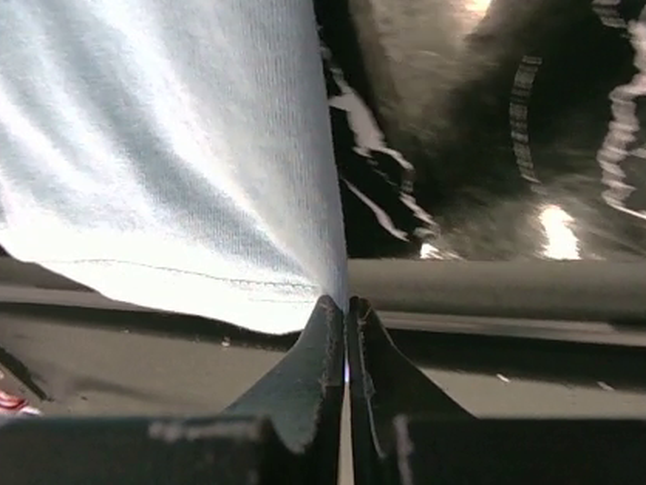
Tell me whether the spot at (487,343) is closer to the camera than the spot at (635,311).
Answer:
no
Tell me whether the spot at (467,84) is closer to the camera than the spot at (550,317).
Answer:
yes
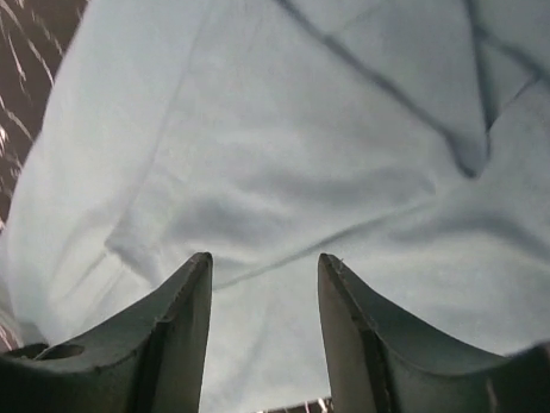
Tell me whether the spot at (248,218) is closer to the camera than the spot at (507,45).
Answer:
no
Tell me whether the spot at (64,22) is closer to the camera than the spot at (477,99).
Answer:
no
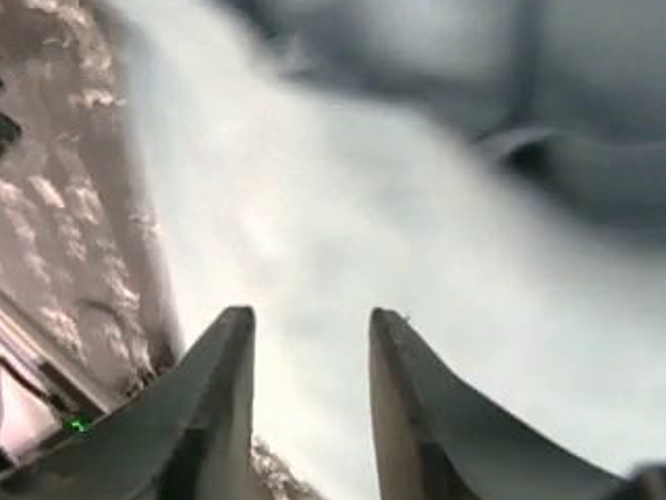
Tell me whether the spot at (415,494) is closer to the camera than the spot at (557,341).
Answer:
yes
Tell me whether the spot at (382,198) is closer to the camera than the spot at (173,498).
Answer:
no
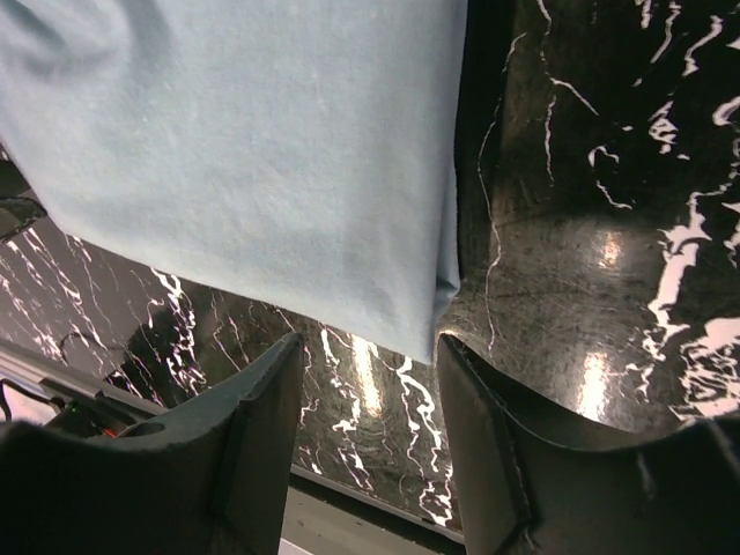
Tell me whether the spot at (482,363) is closer to the camera than the spot at (481,496).
Answer:
no
Tell me whether the spot at (398,520) is closer to the camera than the spot at (34,49).
Answer:
no
